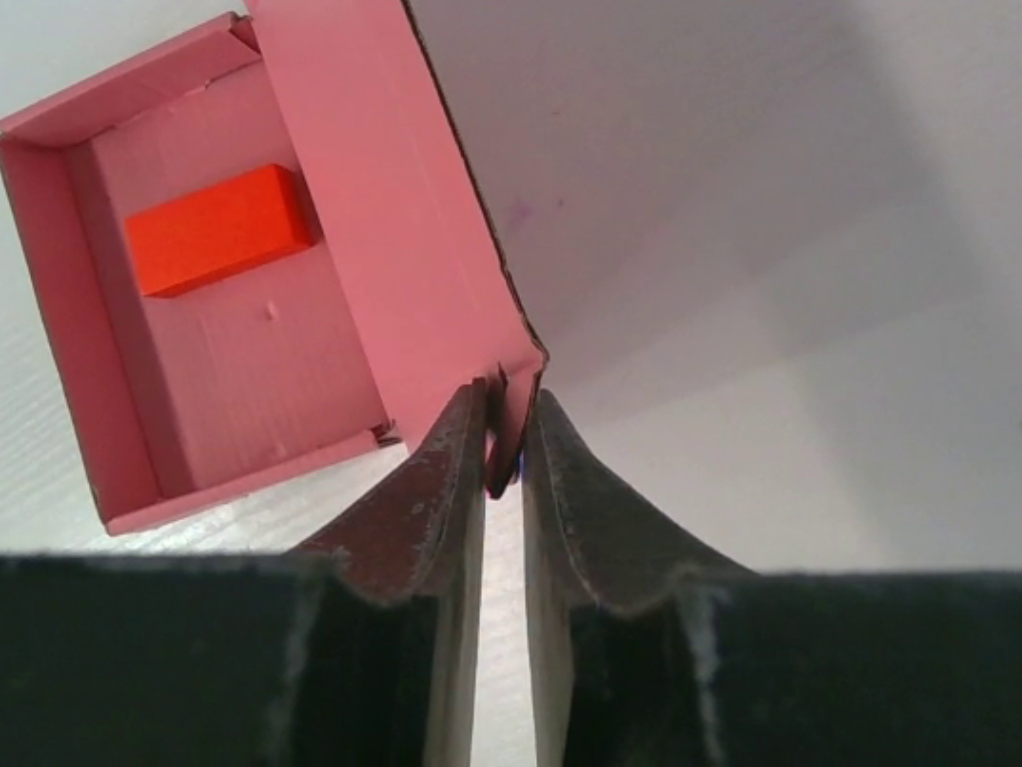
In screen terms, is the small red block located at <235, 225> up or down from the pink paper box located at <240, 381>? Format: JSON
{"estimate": "up"}
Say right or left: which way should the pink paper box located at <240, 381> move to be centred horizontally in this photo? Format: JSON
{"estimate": "right"}
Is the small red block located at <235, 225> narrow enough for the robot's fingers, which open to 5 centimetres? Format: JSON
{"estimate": true}
